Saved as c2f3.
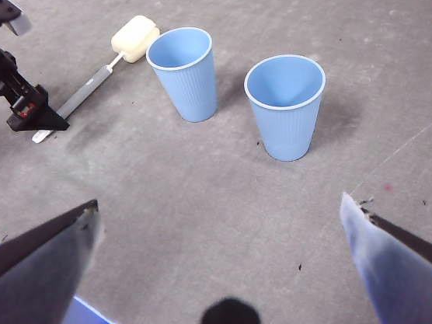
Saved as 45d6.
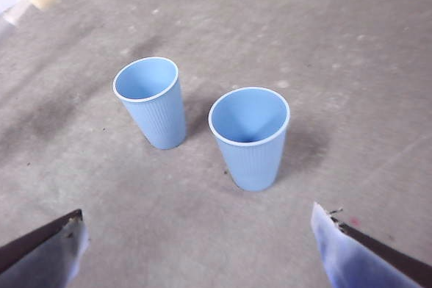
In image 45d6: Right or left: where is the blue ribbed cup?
Left.
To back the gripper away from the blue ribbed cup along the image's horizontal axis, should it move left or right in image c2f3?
Left.
